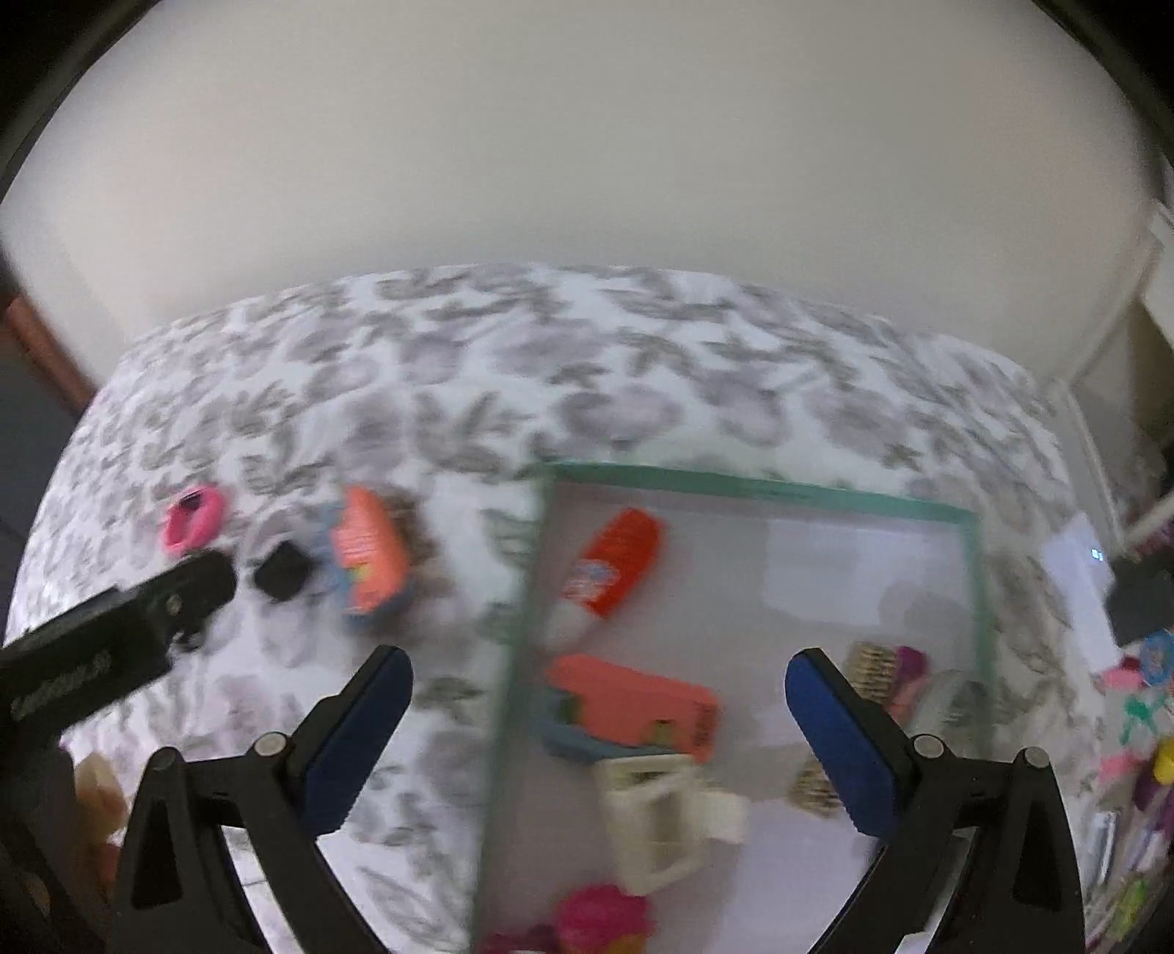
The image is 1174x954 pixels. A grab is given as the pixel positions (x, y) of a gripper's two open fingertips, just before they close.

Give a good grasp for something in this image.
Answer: [[269, 616], [301, 531]]

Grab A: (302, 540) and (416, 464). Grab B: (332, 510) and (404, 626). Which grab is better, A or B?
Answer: B

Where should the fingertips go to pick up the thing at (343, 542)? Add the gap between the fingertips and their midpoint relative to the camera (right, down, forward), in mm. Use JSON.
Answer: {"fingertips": [[326, 590], [418, 523]], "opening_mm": 64, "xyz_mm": [-119, 21, 217]}

